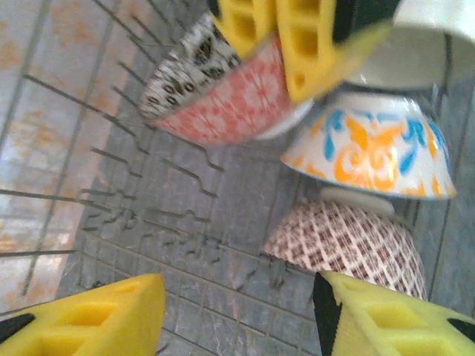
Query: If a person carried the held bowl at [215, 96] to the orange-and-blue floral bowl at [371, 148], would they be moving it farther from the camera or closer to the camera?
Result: farther
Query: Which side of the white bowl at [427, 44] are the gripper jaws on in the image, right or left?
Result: left
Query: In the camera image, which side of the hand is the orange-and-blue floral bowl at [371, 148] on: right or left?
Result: right
